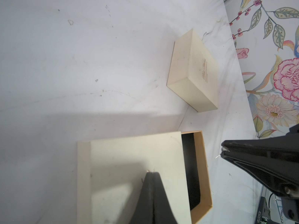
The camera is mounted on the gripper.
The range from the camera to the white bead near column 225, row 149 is 148 mm.
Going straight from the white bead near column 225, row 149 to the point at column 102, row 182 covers 140 mm.
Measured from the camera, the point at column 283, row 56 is 466 mm away.
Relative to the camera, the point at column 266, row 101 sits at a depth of 521 mm.
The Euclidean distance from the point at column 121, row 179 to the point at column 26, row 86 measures 87 mm.
